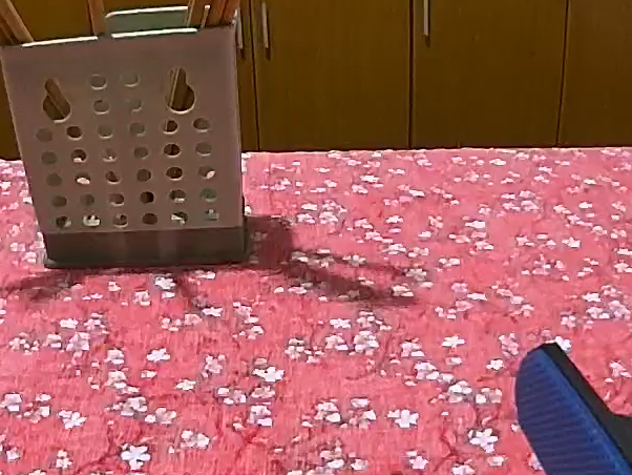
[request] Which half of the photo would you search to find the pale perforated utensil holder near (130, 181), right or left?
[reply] Left.
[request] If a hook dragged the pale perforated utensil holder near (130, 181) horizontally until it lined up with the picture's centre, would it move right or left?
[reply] Right.
